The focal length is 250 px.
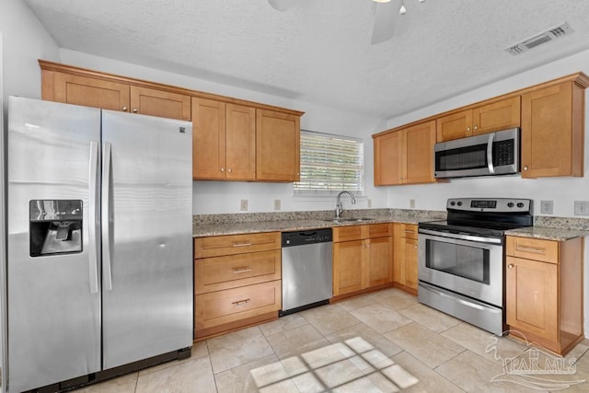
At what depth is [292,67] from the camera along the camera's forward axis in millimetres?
2521

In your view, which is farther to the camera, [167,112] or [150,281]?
[167,112]

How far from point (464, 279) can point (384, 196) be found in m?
1.88

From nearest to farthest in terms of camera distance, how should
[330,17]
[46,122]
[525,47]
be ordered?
[46,122] < [330,17] < [525,47]

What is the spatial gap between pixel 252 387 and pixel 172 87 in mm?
2468

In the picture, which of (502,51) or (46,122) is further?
(502,51)

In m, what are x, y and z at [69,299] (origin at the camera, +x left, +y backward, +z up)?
(1.43, -1.61, -0.66)

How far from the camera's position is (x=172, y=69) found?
8.41 ft

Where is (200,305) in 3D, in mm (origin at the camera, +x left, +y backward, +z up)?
(805, -2162, -927)

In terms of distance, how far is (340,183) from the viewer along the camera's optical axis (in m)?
3.78

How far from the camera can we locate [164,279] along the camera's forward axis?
1877 millimetres

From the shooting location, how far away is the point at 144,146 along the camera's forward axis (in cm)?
180

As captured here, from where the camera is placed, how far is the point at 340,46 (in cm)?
216

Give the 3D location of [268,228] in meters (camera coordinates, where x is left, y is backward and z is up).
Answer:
(0.26, -2.50, -0.32)

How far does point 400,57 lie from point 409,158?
1.48 metres

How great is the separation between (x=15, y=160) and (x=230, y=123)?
61.5 inches

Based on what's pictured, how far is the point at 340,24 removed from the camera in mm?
1889

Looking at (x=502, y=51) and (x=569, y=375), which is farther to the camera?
(x=502, y=51)

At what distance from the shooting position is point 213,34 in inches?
78.9

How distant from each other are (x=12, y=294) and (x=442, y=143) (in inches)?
155

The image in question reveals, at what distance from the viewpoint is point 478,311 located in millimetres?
2354

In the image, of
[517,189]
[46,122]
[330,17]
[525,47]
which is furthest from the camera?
[517,189]

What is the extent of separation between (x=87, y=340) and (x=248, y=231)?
1.31 metres
